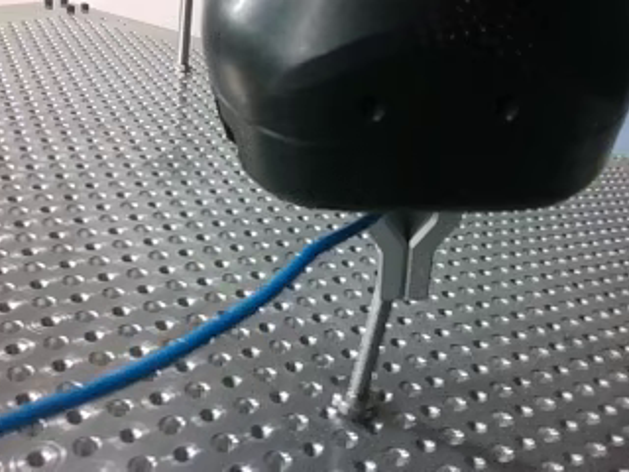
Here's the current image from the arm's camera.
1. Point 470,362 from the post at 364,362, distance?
Roughly 7.7 cm.
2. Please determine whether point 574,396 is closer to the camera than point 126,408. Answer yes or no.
No.
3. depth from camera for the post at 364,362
Approximately 22.7 cm.
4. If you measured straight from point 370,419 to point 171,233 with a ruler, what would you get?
That's roughly 16.3 cm.
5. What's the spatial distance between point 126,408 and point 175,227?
Looks like 14.1 cm.
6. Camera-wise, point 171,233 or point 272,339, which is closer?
Point 272,339, by the look of it.
